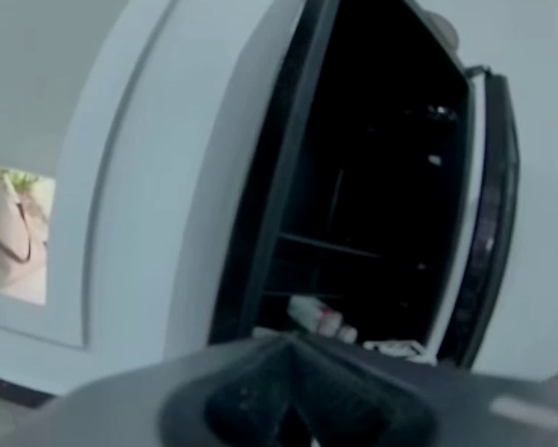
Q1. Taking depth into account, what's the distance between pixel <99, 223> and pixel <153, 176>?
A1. 152 millimetres.

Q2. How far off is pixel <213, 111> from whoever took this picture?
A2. 468 millimetres.

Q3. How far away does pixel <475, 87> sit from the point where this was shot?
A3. 306 millimetres.

